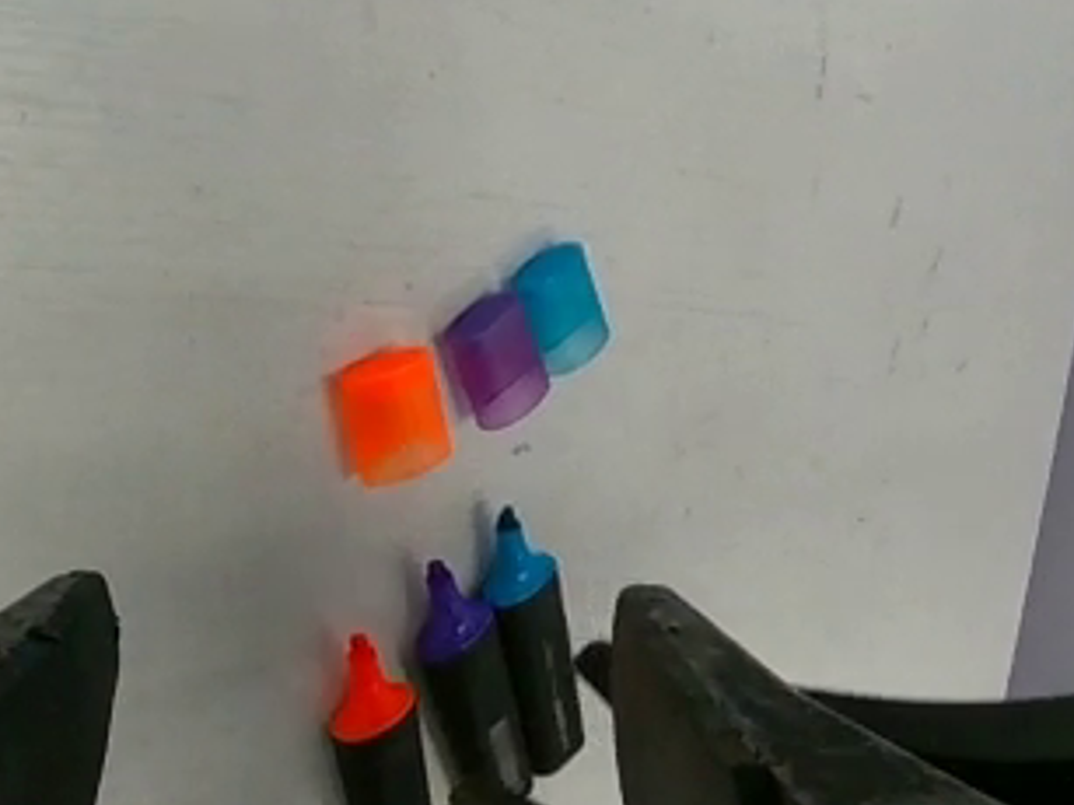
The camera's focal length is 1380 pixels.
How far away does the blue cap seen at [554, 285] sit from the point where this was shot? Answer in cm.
38.6 centimeters.
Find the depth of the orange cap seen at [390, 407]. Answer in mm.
355 millimeters.
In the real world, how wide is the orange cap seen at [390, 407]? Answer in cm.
2.7 centimeters.
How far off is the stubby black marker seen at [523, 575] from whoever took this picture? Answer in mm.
403 millimeters.
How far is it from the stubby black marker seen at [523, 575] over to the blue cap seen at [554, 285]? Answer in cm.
8.5 centimeters.
